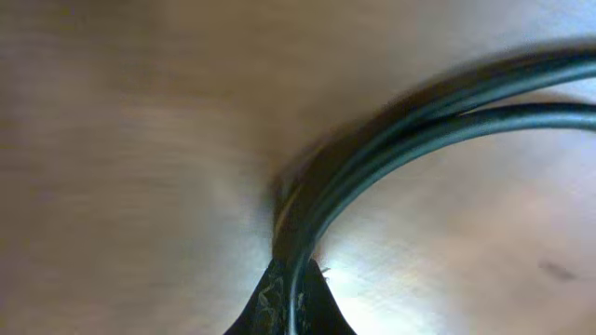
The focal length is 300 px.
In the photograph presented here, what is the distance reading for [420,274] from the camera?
0.10 meters

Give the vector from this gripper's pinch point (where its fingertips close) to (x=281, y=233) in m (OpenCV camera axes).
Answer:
(-0.004, -0.014, -0.001)

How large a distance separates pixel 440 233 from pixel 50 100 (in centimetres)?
11.9

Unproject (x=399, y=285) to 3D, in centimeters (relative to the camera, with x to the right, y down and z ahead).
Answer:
(3.4, 4.0, 10.2)

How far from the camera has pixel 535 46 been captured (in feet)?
0.22

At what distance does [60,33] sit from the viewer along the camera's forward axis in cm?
7.5

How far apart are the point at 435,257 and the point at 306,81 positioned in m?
0.07

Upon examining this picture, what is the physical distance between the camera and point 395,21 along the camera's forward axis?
0.220ft

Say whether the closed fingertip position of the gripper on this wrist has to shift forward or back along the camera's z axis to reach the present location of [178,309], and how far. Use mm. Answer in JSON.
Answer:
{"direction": "forward", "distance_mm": 24}

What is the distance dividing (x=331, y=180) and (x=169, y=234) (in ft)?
0.19

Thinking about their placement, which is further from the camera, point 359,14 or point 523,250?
point 523,250

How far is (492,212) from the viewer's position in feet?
0.28

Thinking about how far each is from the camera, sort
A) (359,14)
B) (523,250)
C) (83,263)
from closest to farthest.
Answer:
(359,14)
(523,250)
(83,263)

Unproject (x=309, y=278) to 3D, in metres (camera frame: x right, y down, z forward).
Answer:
(0.003, 0.029, 0.079)

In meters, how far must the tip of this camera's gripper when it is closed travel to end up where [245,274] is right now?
0.02

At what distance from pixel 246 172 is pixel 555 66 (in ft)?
0.26

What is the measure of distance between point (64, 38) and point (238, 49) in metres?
0.04

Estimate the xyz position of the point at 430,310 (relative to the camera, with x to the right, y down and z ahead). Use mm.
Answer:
(47, 50, 106)

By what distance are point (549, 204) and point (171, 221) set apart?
0.371 feet

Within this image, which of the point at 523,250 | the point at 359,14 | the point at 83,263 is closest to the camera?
the point at 359,14

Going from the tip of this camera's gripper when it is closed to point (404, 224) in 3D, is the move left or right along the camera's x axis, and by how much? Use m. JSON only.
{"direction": "right", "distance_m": 0.033}

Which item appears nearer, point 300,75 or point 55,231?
point 300,75

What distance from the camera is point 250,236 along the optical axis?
0.10 meters

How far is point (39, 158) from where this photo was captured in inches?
3.64

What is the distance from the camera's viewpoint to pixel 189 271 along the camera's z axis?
109 millimetres

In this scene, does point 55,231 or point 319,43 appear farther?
point 55,231

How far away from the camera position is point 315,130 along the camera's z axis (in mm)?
80
